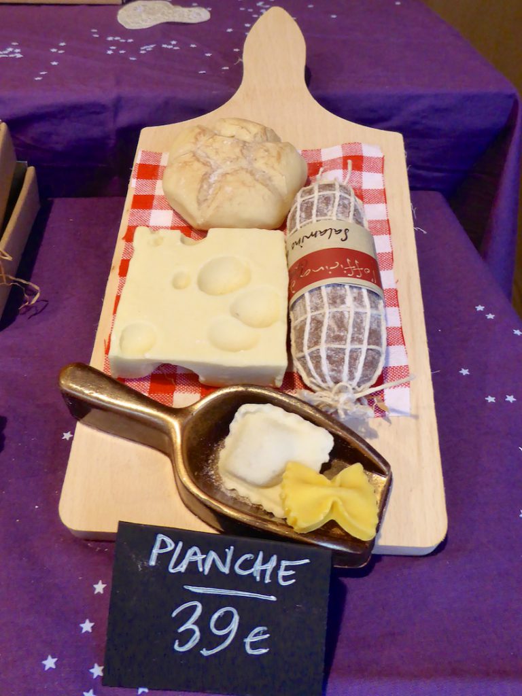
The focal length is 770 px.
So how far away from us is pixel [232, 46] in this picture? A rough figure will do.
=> 52cm
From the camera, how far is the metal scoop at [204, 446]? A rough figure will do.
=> 36cm
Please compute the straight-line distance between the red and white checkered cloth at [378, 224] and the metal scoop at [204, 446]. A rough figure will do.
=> 17cm
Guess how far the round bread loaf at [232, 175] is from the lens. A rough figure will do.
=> 41cm
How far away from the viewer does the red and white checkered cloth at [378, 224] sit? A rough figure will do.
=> 44cm
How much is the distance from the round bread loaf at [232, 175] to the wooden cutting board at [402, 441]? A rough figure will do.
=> 17cm
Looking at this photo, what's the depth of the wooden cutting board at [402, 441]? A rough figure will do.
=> 37cm
